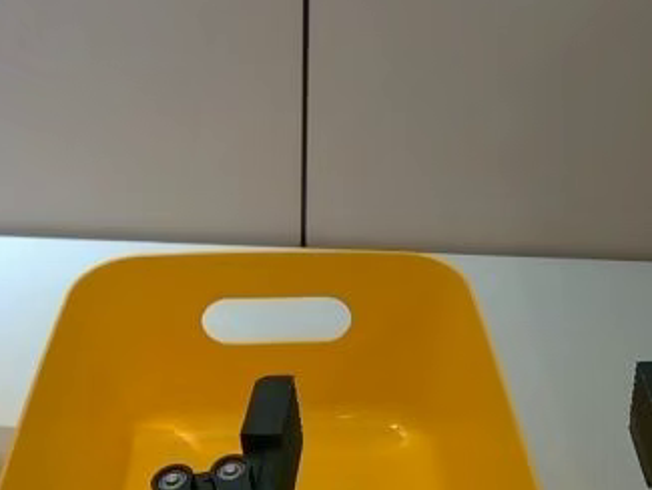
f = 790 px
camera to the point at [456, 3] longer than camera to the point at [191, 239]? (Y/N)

N

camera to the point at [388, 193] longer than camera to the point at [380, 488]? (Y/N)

Y

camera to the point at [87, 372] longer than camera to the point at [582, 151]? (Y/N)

N

